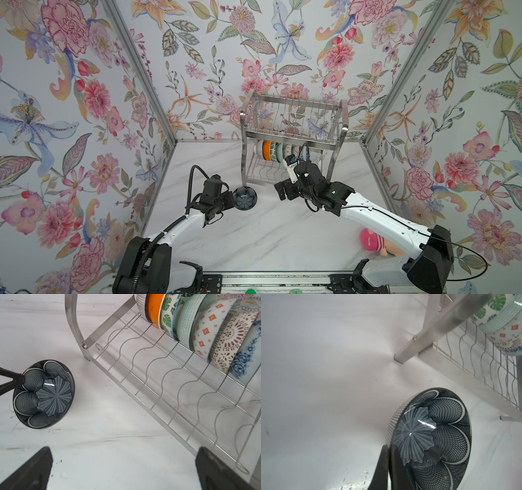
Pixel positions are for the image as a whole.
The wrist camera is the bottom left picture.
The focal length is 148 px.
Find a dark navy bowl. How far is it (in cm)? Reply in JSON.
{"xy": [44, 393], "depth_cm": 29.7}
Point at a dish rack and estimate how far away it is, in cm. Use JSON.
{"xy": [73, 302], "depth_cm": 23.5}
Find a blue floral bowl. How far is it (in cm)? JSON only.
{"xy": [253, 348], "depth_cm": 23.0}
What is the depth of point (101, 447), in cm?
29.2
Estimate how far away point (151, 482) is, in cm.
26.5
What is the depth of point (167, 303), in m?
0.285
